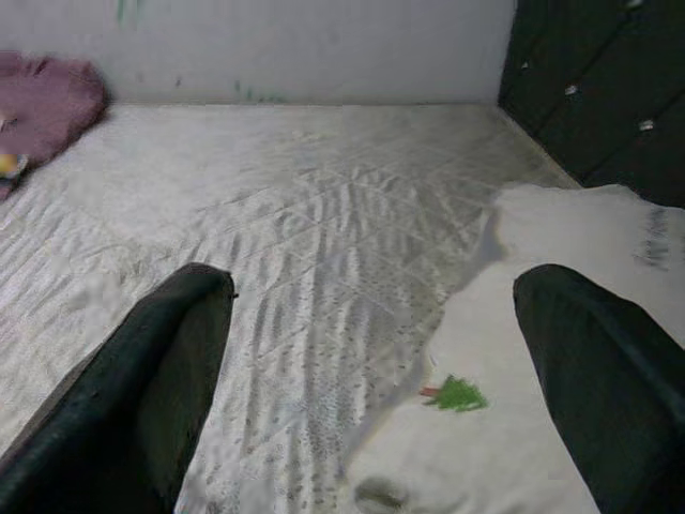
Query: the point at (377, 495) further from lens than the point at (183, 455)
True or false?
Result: true
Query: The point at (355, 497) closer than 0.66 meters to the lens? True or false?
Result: true
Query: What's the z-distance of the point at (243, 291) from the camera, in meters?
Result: about 0.661 meters
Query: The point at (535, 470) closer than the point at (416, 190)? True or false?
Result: true
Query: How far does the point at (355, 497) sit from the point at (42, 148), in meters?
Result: about 1.095 meters
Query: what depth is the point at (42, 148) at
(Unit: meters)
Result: about 1.045 meters
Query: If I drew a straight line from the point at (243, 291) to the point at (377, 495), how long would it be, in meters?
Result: about 0.378 meters
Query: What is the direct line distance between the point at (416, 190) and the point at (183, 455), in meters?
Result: about 0.879 meters
